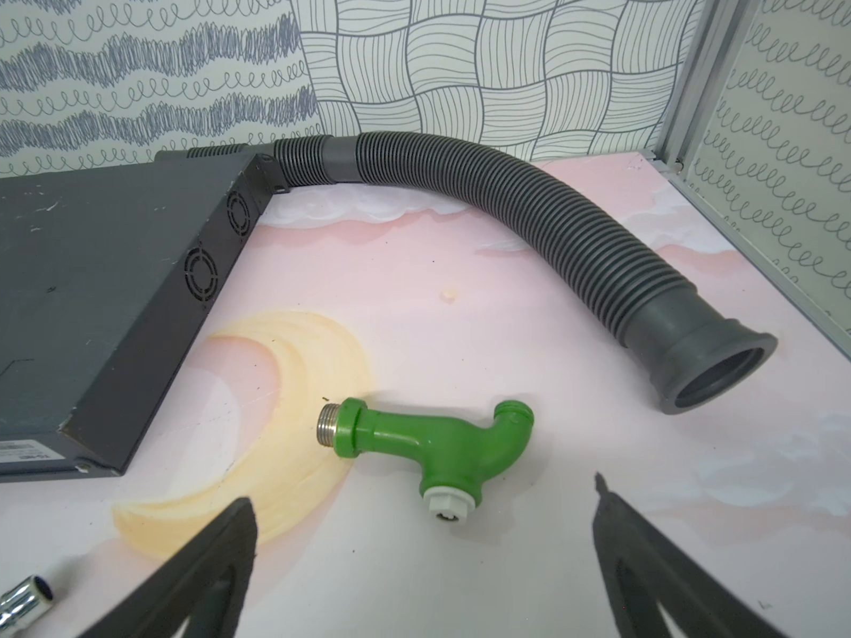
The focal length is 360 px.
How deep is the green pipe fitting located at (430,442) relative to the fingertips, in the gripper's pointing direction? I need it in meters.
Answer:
0.063
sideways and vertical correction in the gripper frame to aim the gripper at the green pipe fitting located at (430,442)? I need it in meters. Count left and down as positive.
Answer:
[-0.003, 0.038]
